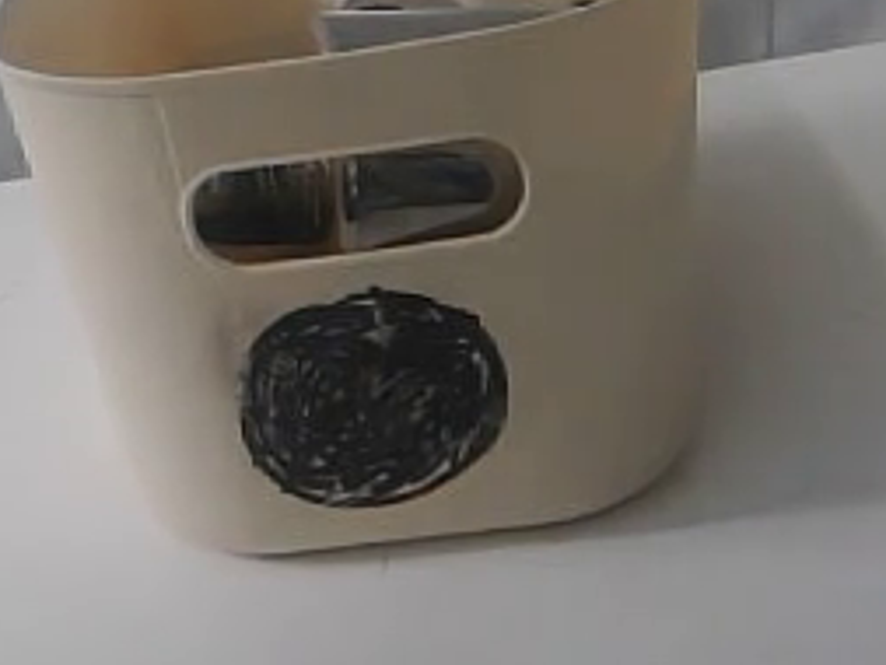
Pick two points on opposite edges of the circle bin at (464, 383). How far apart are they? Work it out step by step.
True span ~ 15.6 cm
Edges: (51, 223), (696, 127)
Span in pixels = sqrt((696 - 51)**2 + (223 - 127)**2) = 652 px
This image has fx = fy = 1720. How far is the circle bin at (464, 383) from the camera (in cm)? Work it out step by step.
Distance from the camera = focal length * true span / span in pixels = 1720 * 15.6 / 652 = 41.2 cm
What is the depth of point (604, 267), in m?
0.408
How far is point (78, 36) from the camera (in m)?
0.500
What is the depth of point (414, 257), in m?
0.401
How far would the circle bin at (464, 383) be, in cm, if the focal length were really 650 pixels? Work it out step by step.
Distance from the camera = focal length * true span / span in pixels = 650 * 15.6 / 652 = 15.6 cm
